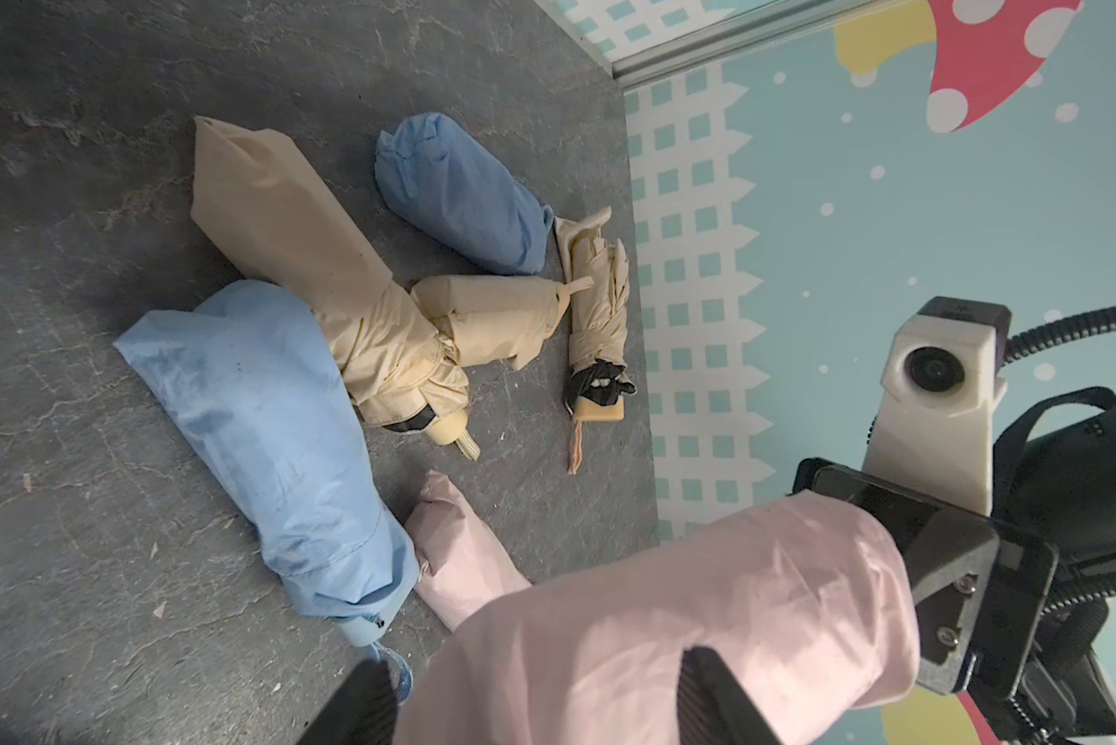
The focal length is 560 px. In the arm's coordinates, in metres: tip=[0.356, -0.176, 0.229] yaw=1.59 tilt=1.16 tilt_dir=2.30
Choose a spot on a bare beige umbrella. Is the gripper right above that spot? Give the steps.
Bare beige umbrella: pixel (268, 210)
Where the gripper would land: (16, 583)
Offset right in the image ≈ 0.052 m
Offset up in the image ≈ 0.140 m
Image right, in the arm's axes = (cos(yaw), sin(yaw)) = (cos(1.59), sin(1.59)) = (-0.019, 1.000)
Image up, in the arm's axes = (-sin(yaw), cos(yaw)) = (-1.000, -0.019)
Move = offset right * image right + offset up * image up = 0.052 * (-0.019, 1.000) + 0.140 * (-1.000, -0.019) = (-0.141, 0.049) m
Goal = tip + move = (0.356, -0.176) + (-0.141, 0.049) = (0.215, -0.127) m
Distance to move = sqrt((-0.141)^2 + 0.049^2) = 0.149 m
Lined up (within 0.02 m)? 0.149 >= 0.02, so no
